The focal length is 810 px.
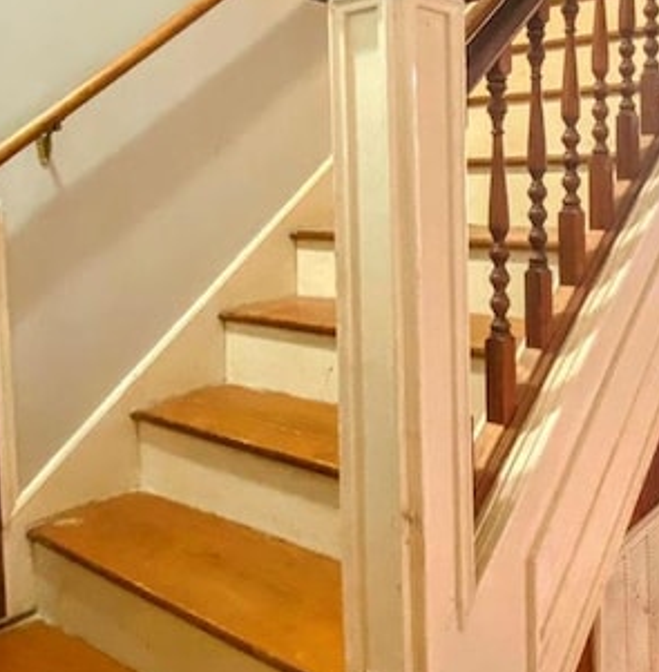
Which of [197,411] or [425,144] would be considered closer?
[425,144]

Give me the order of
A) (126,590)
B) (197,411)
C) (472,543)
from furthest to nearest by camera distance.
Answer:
1. (197,411)
2. (126,590)
3. (472,543)

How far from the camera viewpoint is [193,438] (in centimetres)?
173

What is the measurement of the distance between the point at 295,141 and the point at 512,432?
112 cm

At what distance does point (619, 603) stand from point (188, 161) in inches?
50.1

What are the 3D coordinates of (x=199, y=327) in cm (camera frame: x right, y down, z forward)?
(-32, -3, 194)

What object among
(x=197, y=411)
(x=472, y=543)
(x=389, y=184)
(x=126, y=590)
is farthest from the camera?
(x=197, y=411)

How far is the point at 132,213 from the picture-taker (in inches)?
69.0

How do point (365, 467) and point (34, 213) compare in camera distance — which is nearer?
point (365, 467)

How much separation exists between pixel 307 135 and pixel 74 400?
958 millimetres

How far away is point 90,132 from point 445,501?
1.05 metres

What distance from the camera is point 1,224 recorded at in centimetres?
149

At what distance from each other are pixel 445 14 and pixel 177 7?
963 mm

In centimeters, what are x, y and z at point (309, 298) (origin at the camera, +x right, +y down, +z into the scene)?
(-6, -11, 216)

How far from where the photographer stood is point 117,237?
5.68 feet

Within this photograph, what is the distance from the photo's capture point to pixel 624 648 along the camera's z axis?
182cm

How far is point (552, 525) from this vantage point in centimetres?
136

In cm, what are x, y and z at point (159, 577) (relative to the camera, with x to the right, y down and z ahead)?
(-31, 42, 149)

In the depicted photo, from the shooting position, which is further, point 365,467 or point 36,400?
point 36,400

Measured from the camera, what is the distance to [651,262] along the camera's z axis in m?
1.56

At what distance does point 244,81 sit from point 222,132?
0.50ft

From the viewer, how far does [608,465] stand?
1.50 m

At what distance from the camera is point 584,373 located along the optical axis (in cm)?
140
